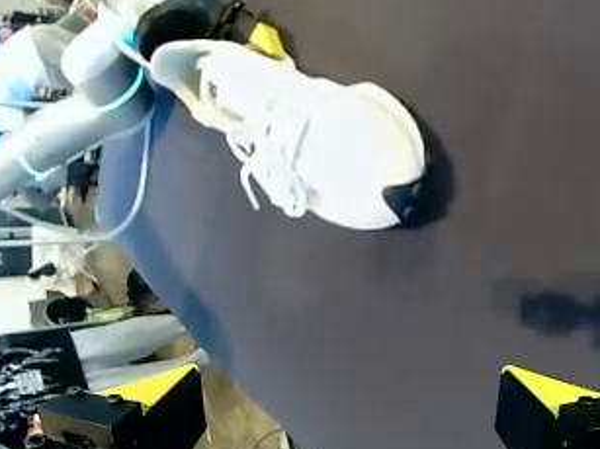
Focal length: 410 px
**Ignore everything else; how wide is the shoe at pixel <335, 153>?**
I'd put it at 9.5 centimeters.

